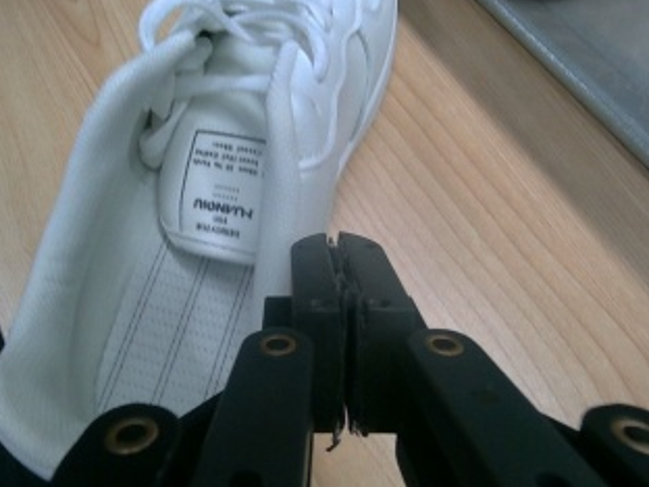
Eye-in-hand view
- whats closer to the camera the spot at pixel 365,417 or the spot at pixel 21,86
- The spot at pixel 365,417 is the nearer one.
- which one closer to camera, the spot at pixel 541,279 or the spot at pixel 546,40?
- The spot at pixel 541,279 sits closer.
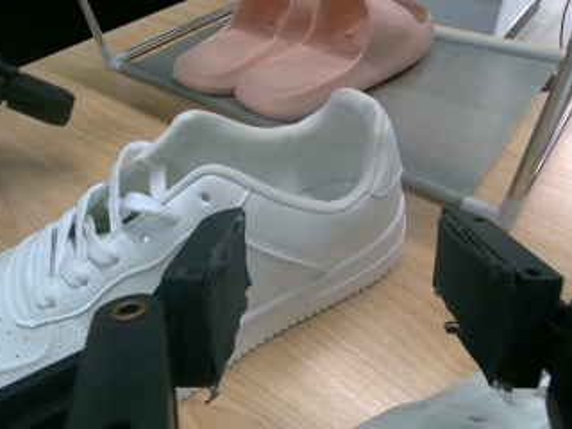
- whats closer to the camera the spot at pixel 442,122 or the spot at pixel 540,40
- The spot at pixel 442,122 is the nearer one.
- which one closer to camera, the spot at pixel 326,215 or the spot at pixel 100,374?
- The spot at pixel 100,374 sits closer.
